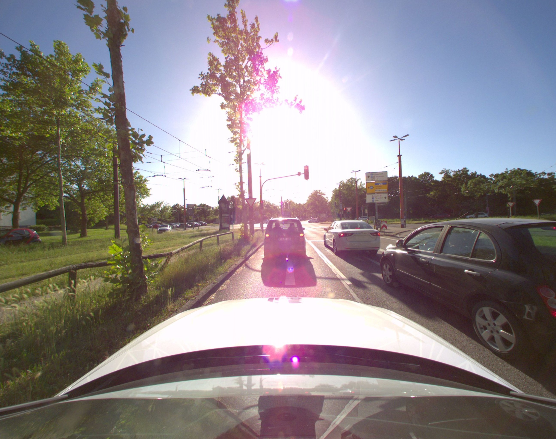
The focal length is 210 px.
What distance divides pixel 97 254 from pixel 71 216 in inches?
1496

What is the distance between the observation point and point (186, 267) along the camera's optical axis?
5421 millimetres

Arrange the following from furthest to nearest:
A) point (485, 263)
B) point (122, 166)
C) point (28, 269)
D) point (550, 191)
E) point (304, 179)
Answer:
point (550, 191) > point (304, 179) > point (28, 269) > point (122, 166) > point (485, 263)

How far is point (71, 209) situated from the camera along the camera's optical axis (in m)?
35.2

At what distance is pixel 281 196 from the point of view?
7969 centimetres

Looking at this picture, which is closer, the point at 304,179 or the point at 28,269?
the point at 28,269

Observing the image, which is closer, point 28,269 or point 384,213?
point 28,269

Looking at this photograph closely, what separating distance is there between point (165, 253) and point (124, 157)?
262 centimetres

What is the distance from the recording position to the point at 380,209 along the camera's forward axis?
7136 cm

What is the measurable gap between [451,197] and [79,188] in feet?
261

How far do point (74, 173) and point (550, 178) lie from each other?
9527cm

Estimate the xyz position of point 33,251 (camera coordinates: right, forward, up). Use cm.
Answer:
(-1175, 985, -157)

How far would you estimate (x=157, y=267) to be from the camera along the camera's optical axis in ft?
12.8

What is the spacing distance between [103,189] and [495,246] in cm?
3755

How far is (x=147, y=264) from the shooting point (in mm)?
3870

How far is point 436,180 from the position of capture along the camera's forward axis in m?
65.7

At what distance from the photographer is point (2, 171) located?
64.4 ft

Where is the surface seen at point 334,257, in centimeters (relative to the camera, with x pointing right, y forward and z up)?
(207, 824, -153)

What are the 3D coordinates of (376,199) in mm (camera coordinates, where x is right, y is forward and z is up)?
(10040, 22112, 1957)

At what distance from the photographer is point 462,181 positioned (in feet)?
202

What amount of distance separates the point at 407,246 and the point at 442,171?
76.9 m

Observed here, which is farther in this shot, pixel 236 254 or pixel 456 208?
pixel 456 208

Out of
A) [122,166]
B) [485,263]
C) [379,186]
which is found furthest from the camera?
[379,186]
